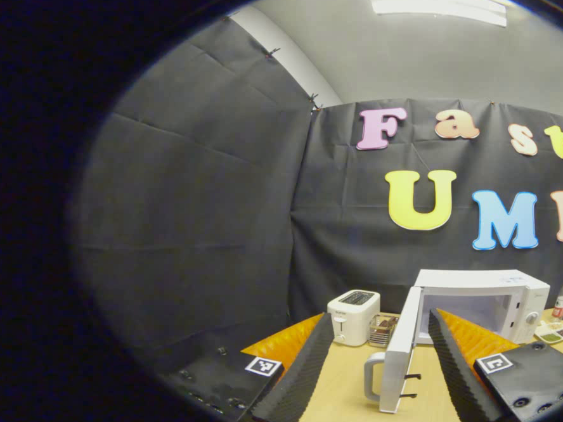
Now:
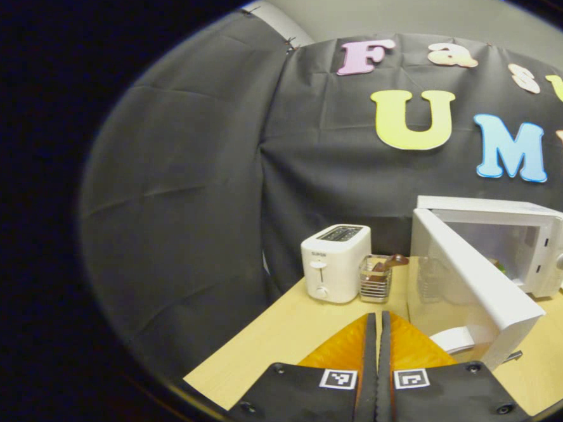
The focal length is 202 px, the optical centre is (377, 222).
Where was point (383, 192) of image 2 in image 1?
[393, 263]
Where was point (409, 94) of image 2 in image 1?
[417, 175]
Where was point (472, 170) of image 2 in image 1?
[469, 244]
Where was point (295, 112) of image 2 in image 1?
[321, 186]
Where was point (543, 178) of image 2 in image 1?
[534, 243]
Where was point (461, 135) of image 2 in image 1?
[460, 212]
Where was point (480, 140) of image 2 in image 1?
[477, 216]
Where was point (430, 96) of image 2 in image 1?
[435, 177]
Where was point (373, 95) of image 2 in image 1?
[387, 176]
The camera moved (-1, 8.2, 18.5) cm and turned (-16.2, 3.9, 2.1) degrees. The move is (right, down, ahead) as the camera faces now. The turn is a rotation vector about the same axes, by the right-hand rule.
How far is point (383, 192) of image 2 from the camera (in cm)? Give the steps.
Match in image 1: (393, 263)
Lens distortion: too large to triangulate
Estimated depth ~ 78.3 cm
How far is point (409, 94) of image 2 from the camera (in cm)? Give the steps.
Match in image 1: (417, 175)
Lens distortion: too large to triangulate
Estimated depth ~ 70.4 cm
